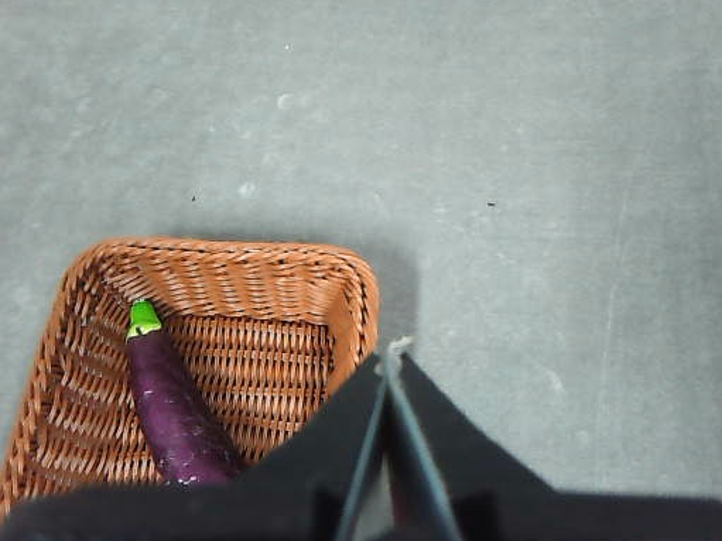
distance from camera to the point at (249, 233):
469 mm.
camera range to the eggplant @ (177, 410):
370 mm.
shallower of the point at (619, 533) and the basket @ (291, 277):
The point at (619, 533).
the point at (611, 382) depth from viewpoint:
403 mm.
sensor-to-point at (161, 260) distance:
402 mm.
camera-to-point at (143, 399) distance:
379 mm.
est. distance the eggplant @ (177, 410) to the point at (249, 233):
147 mm.
distance the basket @ (291, 277) to the point at (611, 382):
213 mm.
